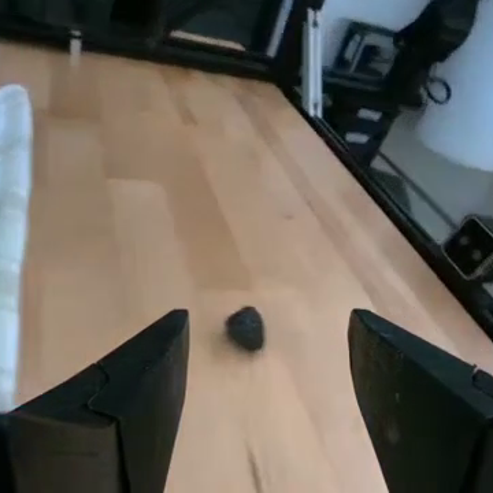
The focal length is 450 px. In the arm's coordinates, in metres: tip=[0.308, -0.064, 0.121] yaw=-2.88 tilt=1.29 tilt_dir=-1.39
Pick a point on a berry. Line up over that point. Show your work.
Berry: pixel (247, 329)
Going straight down, the gripper lands: below the picture
Error right in the picture ≈ 0.035 m
Error up in the picture ≈ 0.111 m
Picture right, in the arm's axes = (cos(yaw), sin(yaw)) = (cos(-2.88), sin(-2.88)) = (-0.966, -0.259)
Picture up, in the arm's axes = (-sin(yaw), cos(yaw)) = (0.259, -0.966)
Move = error right × picture right + error up × picture up = 0.035 × (-0.966, -0.259) + 0.111 × (0.259, -0.966) = (-0.005, -0.116) m
Target = tip + move = (0.308, -0.064) + (-0.005, -0.116) = (0.303, -0.180) m
Distance to move = √((-0.005)² + (-0.116)²) = 0.116 m
Already lined up (within 0.02 m)? 0.116 ≥ 0.02, so no
